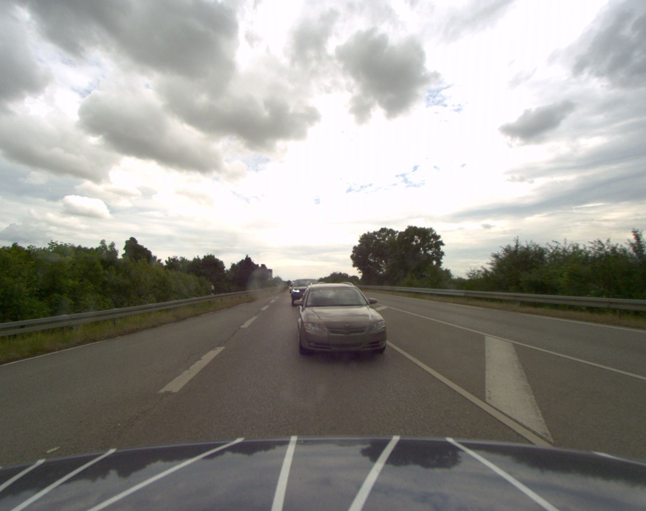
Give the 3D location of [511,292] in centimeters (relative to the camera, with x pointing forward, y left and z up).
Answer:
(1637, -949, -193)

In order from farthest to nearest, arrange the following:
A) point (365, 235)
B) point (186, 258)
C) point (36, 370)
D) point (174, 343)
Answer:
1. point (186, 258)
2. point (365, 235)
3. point (174, 343)
4. point (36, 370)

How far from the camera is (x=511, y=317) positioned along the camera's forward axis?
483 inches

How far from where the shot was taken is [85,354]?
6788 millimetres

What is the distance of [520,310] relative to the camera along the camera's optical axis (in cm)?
1368

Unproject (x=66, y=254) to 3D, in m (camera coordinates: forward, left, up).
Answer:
(17.13, 15.77, 0.09)

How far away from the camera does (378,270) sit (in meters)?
48.5

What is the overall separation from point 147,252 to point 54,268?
19068mm

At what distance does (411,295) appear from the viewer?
2555 centimetres

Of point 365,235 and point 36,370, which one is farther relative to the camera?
point 365,235

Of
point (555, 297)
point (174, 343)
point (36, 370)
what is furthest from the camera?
point (555, 297)

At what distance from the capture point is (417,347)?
23.7 feet

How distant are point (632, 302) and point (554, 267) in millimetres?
3459

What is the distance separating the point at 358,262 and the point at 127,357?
44.5 m

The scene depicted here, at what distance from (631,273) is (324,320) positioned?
12688 mm

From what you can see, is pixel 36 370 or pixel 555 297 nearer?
pixel 36 370

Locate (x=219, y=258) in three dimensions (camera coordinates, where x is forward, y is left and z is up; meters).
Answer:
(64.30, 23.04, -0.75)

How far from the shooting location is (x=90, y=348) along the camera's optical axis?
24.1 ft

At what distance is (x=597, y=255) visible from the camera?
13.4m

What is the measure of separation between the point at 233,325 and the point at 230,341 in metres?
2.89

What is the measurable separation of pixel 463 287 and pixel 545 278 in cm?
682

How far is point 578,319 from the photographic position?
1073cm

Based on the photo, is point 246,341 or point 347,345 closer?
point 347,345
